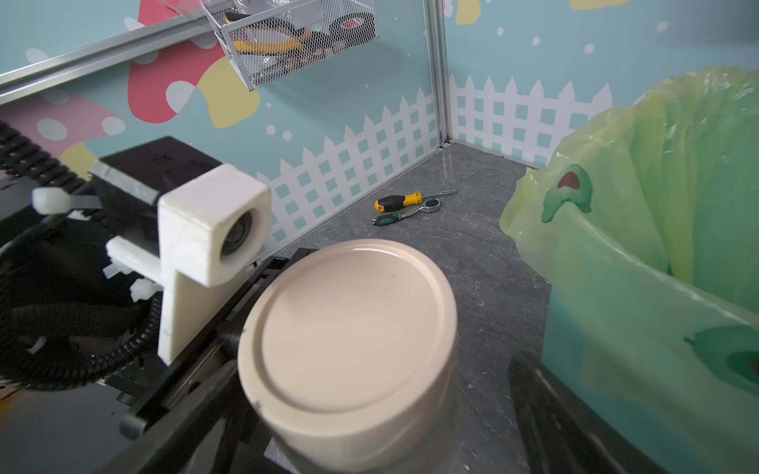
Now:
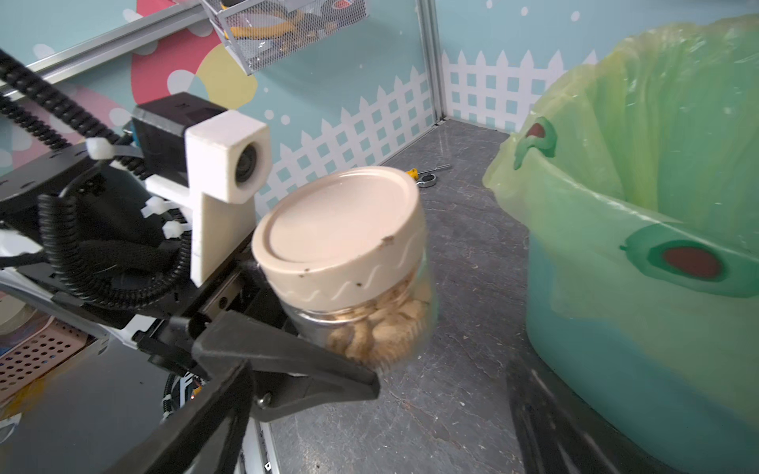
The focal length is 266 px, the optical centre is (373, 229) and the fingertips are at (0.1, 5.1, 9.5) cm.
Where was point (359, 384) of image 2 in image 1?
out of view
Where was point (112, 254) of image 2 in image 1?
[59, 323]
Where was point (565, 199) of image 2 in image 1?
[610, 268]
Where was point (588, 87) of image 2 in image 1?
[624, 132]
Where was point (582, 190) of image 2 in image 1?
[636, 265]
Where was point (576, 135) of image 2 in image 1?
[613, 186]
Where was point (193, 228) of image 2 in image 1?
[164, 305]
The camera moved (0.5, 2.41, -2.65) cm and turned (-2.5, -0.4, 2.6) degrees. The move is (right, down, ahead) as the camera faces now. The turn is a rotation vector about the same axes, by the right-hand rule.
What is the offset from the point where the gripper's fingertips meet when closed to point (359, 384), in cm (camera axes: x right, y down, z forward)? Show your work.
In image 1: out of view, so can't triangulate
Depth ≈ 11.5 cm
Right of the camera ≈ -0.6 cm
Down from the camera ≈ 6.3 cm
Offset = (right, down, depth) - fingertips = (-0.6, 6.3, 11.5) - (0.1, 5.1, 9.5) = (-0.7, 1.2, 2.0) cm
Between the fingers? no
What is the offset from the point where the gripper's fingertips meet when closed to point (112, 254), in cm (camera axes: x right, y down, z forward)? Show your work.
In image 1: (59, 323)
Lens distortion: small
With the camera's turn undone = (59, 323) rotated by (2.5, 0.4, -2.6) degrees = (72, 323)
Shift in y = 323 - 254 = 69 px
Pixels from centre = 323 - 229 = 94 px
Depth = (focal length · move down - pixels from centre · move ahead) / shift = (266 · 2.41 - 94 · (-2.65)) / 69 = (641.06 - (-249.1)) / 69 = 890.16 / 69 = 12.9 cm
Right of the camera = (x - centre x) · depth / focal length = (112 - 373) · 12.9 / 266 = -12.7 cm
Down from the camera = (y - centre y) · depth / focal length = (254 - 229) · 12.9 / 266 = 1.2 cm
Offset = (right, down, depth) - fingertips = (-12.7, 1.2, 12.9) - (0.1, 5.1, 9.5) = (-12.8, -3.9, 3.4) cm
Between the fingers? no
